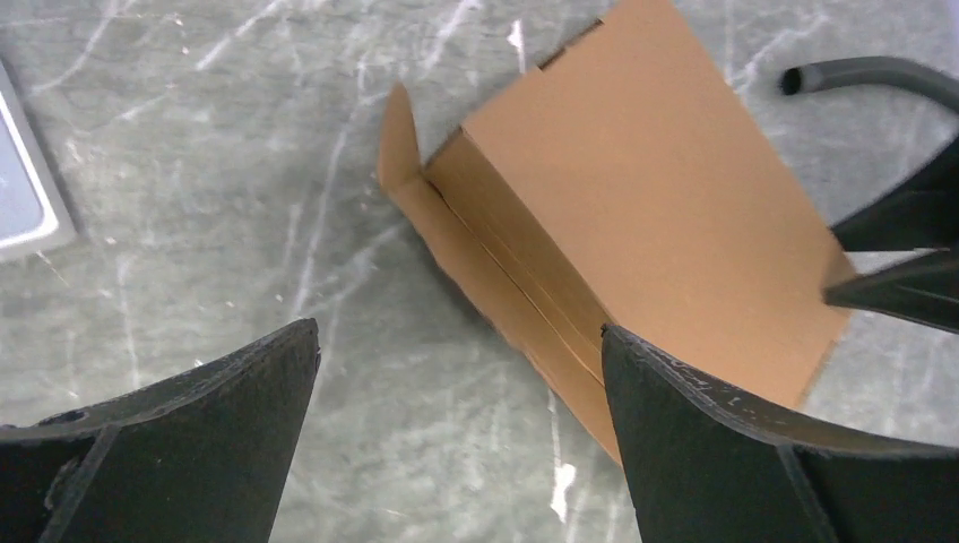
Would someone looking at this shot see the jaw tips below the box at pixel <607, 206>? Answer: Yes
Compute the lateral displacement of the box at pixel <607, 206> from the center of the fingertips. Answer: 2.9 inches right
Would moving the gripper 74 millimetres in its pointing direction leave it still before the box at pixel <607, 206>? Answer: Yes
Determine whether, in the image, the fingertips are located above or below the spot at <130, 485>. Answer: Above
